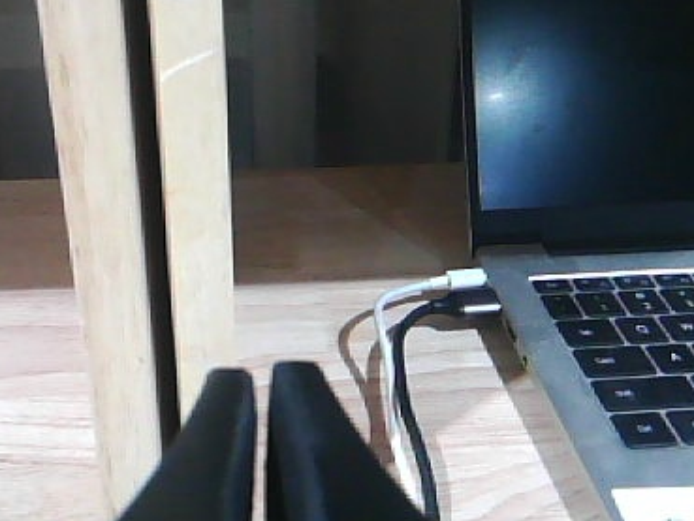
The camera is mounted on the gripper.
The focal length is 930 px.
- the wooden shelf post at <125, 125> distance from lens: 22.6 centimeters
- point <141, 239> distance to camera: 24.3 centimeters
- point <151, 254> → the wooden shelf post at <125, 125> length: 3.9 centimeters
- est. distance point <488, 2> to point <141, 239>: 26.6 centimeters
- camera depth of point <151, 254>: 24.7 centimeters
